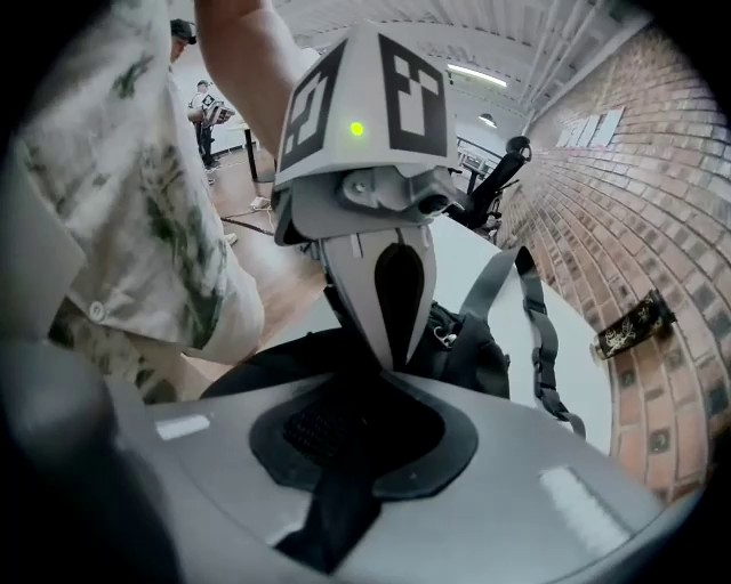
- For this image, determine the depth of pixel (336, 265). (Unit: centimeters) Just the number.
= 10.2
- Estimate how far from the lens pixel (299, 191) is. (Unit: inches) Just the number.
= 3.3
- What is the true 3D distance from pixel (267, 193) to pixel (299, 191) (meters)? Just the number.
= 2.291
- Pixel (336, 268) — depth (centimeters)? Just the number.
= 10.2
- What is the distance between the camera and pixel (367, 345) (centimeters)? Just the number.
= 11.7
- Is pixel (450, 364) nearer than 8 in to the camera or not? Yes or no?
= Yes
